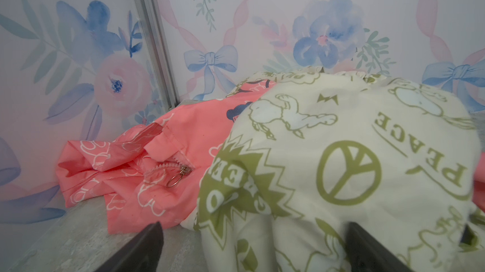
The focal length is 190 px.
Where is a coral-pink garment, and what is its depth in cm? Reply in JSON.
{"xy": [126, 169], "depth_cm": 28.5}
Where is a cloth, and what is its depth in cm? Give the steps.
Location: (352, 146)
Edges: (201, 181), (472, 179)
Apparent size = √((472 − 201)² + (181 − 179)²) = 271 px
True size ≈ 12.8 cm
Depth = focal length × true size / apparent size = 190 × 12.8 / 271 = 9.0 cm
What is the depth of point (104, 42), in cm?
34.5
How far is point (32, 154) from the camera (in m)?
0.25
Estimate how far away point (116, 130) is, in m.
0.38
